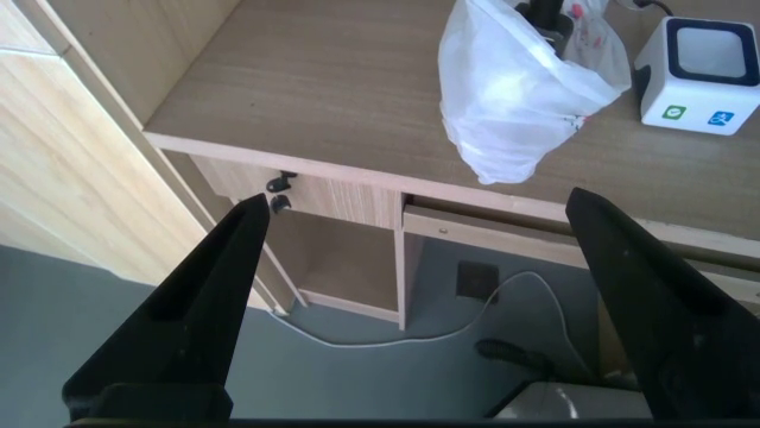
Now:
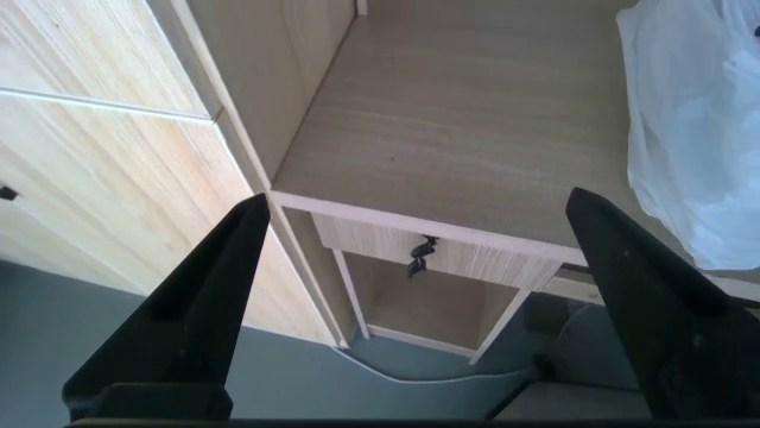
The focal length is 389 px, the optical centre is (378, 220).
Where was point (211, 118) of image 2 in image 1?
[58, 54]
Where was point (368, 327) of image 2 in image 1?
[301, 293]
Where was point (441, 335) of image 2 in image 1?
[366, 298]
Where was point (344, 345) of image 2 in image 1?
[282, 311]
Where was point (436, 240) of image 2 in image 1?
[295, 177]
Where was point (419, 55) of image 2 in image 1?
[297, 20]
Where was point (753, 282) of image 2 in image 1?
[531, 196]
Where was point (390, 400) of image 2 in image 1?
[323, 362]
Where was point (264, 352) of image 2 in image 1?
hidden
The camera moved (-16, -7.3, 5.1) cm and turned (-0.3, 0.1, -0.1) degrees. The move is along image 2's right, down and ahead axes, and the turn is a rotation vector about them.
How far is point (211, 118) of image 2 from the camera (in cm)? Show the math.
Match in image 1: (58, 54)
Lens distortion: small
Without the rotation = (58, 54) rotated by (0.3, -0.1, 0.1) degrees = (56, 51)
Shift in x = 56 - 211 = -155 px
Pixels from centre = 56 - 378 = -322 px
Depth = (focal length · move right - pixels from centre · move ahead) / shift = (389 · (-16) - (-322) · 5.1) / (-155) = (-6224 - (-1642.2)) / (-155) = -4581.8 / (-155) = 29.6 cm
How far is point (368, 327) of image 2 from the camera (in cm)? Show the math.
Match in image 1: (301, 293)
Lens distortion: small
Without the rotation = (301, 293) rotated by (0.3, -0.1, 0.1) degrees = (300, 291)
Shift in x = 300 - 368 = -68 px
Pixels from centre = 300 - 378 = -78 px
Depth = (focal length · move right - pixels from centre · move ahead) / shift = (389 · (-16) - (-78) · 5.1) / (-68) = (-6224 - (-397.8)) / (-68) = -5826.2 / (-68) = 85.7 cm
